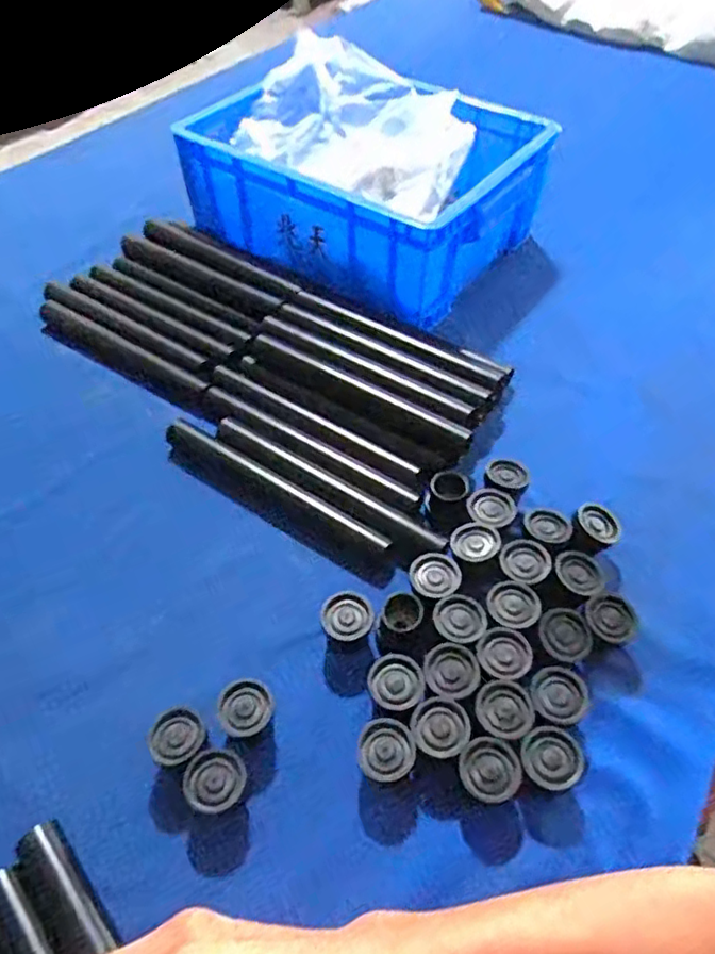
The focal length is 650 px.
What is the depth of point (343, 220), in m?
0.655
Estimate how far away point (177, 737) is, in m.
0.391
